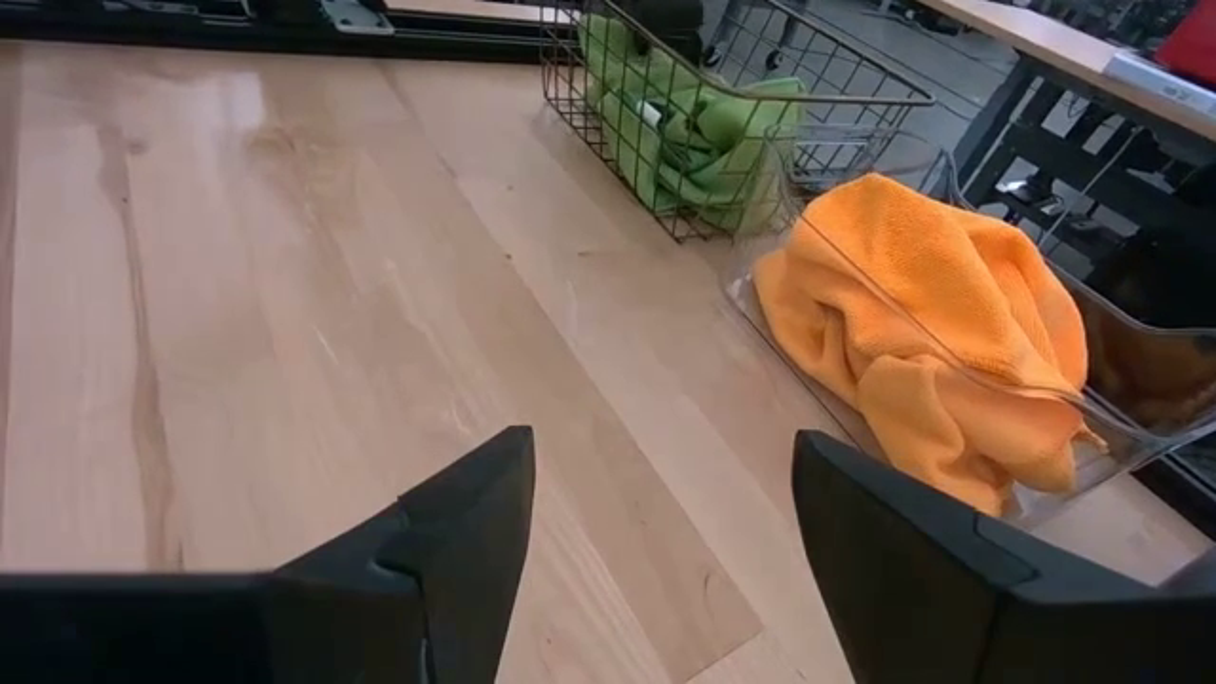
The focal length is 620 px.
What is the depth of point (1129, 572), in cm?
32.7
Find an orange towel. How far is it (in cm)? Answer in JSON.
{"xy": [960, 284], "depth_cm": 31.3}
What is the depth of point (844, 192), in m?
0.374
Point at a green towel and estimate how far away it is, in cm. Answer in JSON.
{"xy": [686, 160], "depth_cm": 44.4}
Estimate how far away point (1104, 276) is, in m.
2.124
